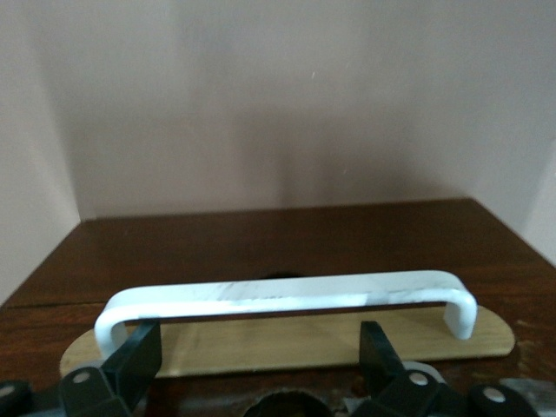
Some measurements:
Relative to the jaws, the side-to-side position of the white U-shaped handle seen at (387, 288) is 2.2 in to the right.
